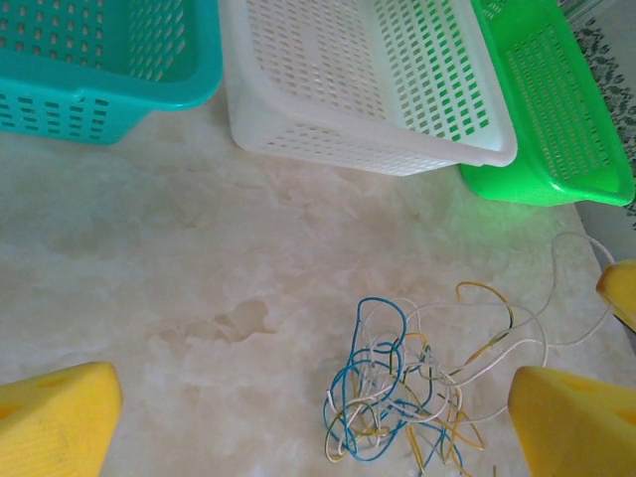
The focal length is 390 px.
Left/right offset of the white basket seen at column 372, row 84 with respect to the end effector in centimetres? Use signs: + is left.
-6.3
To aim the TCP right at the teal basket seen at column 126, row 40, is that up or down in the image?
up
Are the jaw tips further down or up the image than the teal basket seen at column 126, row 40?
down
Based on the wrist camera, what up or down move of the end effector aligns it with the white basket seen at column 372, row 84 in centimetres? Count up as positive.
3.9
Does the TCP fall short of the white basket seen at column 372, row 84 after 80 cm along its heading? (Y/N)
N
